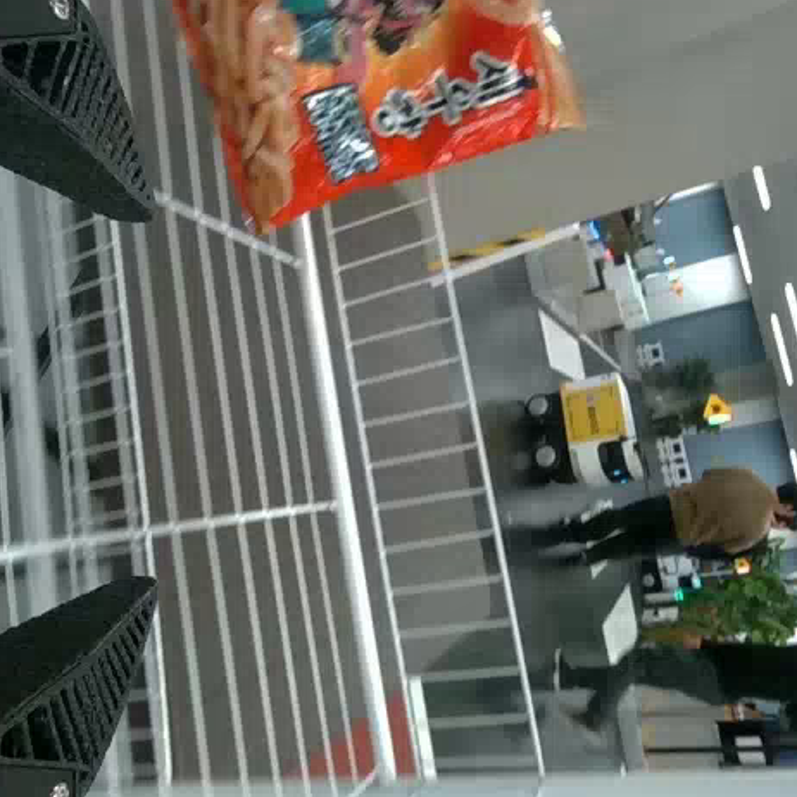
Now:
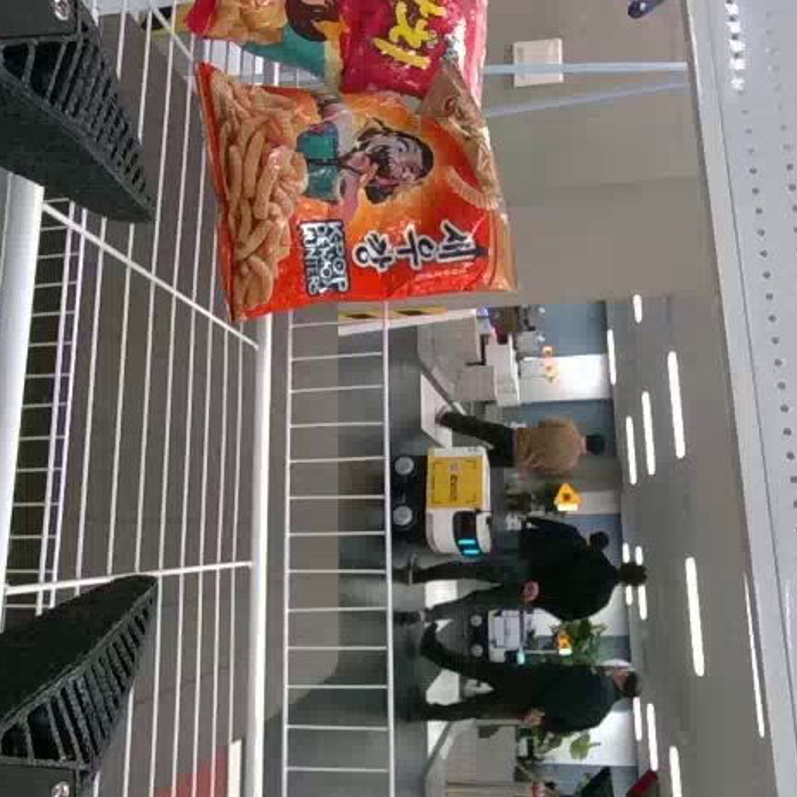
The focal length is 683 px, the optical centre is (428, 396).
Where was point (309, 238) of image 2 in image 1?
[317, 113]
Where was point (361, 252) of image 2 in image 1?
[384, 118]
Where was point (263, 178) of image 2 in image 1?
[248, 52]
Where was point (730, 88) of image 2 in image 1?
out of view
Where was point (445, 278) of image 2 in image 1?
[492, 127]
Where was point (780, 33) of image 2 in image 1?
out of view
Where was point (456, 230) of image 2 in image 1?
[492, 62]
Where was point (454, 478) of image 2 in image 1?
[592, 410]
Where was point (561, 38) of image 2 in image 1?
out of view
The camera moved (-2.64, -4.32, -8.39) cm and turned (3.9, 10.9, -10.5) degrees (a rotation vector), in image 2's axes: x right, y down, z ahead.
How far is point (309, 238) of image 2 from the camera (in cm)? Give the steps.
Match in image 1: (317, 113)
Lens distortion: small
Corrected for the turn = (317, 113) rotated by (-3.9, -10.9, 10.5) degrees = (235, 128)
Shift in y = 128 - 238 = -110 px
Pixels from centre = 128 - 396 = -268 px
Depth = (focal length * move down - pixels from centre * move ahead) / shift = (683 * (-4.32) - (-268) * (-8.39)) / (-110) = (-2950.56 - 2248.52) / (-110) = -5199.08 / (-110) = 47.3 cm
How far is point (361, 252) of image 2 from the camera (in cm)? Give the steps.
Match in image 1: (384, 118)
Lens distortion: small
Corrected for the turn = (384, 118) rotated by (-3.9, -10.9, 10.5) degrees = (302, 150)
Shift in y = 150 - 252 = -102 px
Pixels from centre = 150 - 396 = -246 px
Depth = (focal length * move down - pixels from centre * move ahead) / shift = (683 * (-4.32) - (-246) * (-8.39)) / (-102) = (-2950.56 - 2063.94) / (-102) = -5014.5 / (-102) = 49.2 cm
